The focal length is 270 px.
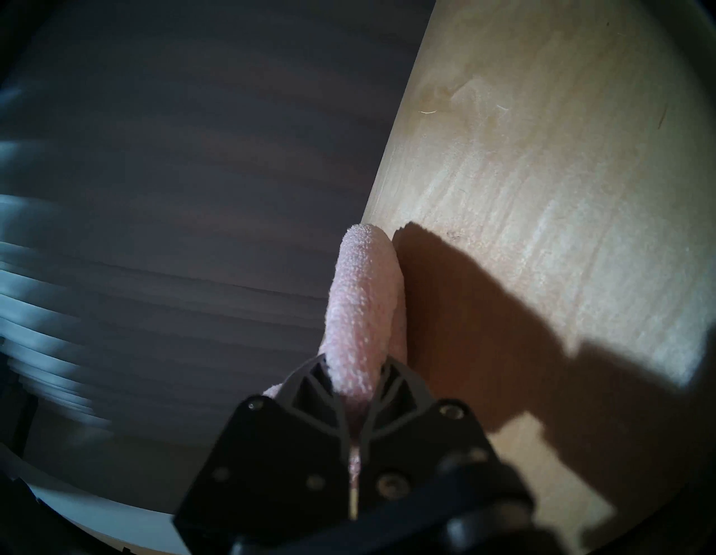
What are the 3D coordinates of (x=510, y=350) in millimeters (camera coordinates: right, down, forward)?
(66, 32, 109)

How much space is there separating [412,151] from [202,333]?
1.24 metres

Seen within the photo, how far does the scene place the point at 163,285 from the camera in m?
1.00

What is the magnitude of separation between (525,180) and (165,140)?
36.39 inches

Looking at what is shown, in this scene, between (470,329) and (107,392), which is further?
(107,392)

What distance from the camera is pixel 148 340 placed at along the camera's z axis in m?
1.16

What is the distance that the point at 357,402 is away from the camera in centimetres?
9.0

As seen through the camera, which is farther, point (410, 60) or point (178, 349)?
point (178, 349)

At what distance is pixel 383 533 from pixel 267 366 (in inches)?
56.43

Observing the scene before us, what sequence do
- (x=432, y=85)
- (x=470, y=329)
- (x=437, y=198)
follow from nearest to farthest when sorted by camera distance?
(x=470, y=329) → (x=437, y=198) → (x=432, y=85)

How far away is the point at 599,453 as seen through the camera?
0.210 ft

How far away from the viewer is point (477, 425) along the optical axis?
0.07 metres

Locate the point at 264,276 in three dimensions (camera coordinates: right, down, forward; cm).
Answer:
(-34.3, 0.5, 103.3)

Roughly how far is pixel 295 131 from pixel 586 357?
0.83m

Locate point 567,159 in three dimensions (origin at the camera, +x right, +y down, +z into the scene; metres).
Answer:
(0.083, -0.045, 0.093)

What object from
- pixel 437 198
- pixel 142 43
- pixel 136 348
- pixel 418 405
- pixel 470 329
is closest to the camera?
pixel 418 405

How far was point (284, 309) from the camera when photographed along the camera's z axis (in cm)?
113.5

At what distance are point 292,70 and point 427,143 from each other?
65.0 cm

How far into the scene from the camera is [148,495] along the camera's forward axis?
1.51m

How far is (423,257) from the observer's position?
0.19 metres

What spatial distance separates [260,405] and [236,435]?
1.2 centimetres

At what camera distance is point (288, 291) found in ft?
3.57

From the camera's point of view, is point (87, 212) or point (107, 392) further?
point (107, 392)
